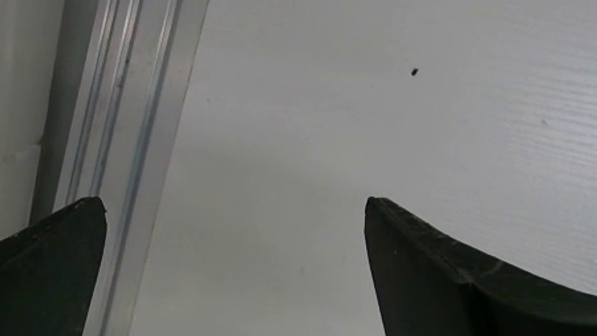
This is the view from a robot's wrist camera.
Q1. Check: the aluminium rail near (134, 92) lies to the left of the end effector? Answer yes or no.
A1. Yes.

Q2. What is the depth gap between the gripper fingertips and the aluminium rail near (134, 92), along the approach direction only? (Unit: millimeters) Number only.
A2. 181

